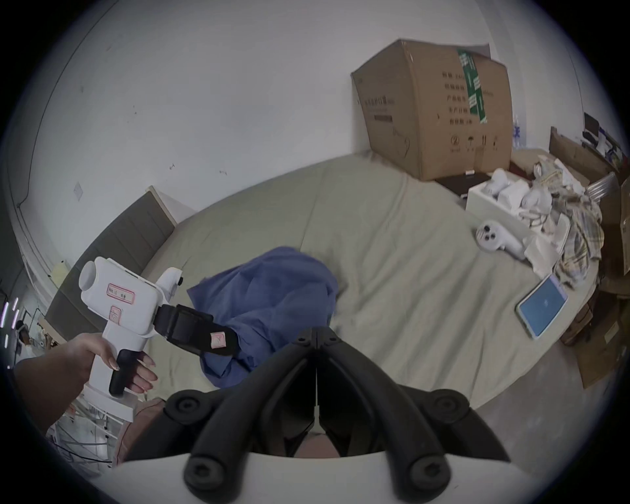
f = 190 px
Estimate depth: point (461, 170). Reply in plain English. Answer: 51.7 centimeters.
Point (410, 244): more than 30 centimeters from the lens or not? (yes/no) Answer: Yes.
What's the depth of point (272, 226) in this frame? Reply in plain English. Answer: 59.6 centimeters.
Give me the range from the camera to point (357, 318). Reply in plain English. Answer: 28.8 centimeters from the camera.
